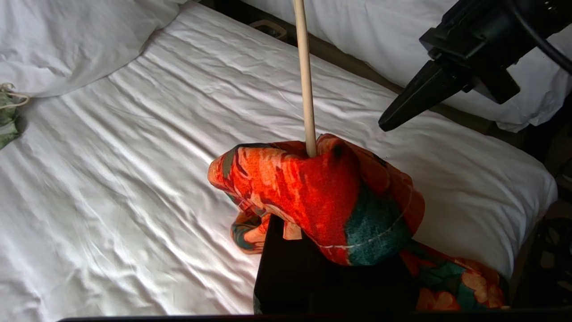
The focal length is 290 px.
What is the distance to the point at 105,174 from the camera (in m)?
0.588

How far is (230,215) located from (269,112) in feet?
0.893

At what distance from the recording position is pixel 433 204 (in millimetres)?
513

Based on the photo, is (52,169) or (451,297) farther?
(52,169)

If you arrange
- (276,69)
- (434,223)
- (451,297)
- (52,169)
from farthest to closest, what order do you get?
(276,69) → (52,169) → (434,223) → (451,297)

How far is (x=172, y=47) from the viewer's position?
0.859 m

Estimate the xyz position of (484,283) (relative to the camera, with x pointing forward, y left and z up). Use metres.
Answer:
(0.410, -0.282, -0.170)

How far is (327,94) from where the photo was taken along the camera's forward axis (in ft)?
2.320

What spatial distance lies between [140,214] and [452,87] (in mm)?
525

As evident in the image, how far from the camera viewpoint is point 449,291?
413 millimetres

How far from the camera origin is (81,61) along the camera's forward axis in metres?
0.722

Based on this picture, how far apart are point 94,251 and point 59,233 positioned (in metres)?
0.081

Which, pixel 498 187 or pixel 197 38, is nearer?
pixel 498 187

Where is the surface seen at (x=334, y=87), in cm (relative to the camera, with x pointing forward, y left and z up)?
(72.3, -11.9, 19.3)

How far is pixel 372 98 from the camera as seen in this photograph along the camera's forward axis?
0.692 m

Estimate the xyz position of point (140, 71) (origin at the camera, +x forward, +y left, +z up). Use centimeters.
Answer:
(79.5, 40.4, 25.8)

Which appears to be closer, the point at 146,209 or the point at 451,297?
the point at 451,297

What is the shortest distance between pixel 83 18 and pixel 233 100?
44.3 cm

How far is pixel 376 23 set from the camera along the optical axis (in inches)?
42.78

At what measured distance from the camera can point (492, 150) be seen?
1.916ft

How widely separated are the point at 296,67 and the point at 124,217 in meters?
0.542

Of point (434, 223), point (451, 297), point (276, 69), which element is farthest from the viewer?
point (276, 69)

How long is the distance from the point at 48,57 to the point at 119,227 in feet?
1.582
